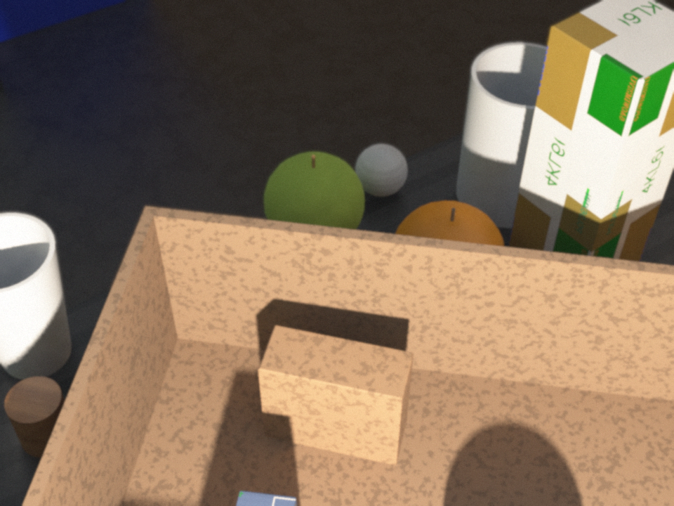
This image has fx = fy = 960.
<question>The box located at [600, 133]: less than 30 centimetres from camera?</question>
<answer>No.</answer>
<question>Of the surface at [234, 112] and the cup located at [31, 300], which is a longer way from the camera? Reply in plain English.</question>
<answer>That's the surface at [234, 112].</answer>
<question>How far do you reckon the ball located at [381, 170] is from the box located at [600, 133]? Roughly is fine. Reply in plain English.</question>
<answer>Close to 20 centimetres.</answer>
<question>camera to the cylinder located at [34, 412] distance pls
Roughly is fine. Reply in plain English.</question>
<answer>Its depth is about 56 centimetres.</answer>
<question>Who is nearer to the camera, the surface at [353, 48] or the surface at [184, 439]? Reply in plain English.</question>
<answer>Pretty sure it's the surface at [184, 439].</answer>
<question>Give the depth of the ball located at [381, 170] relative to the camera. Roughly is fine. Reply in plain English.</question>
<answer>It's about 71 centimetres away.</answer>
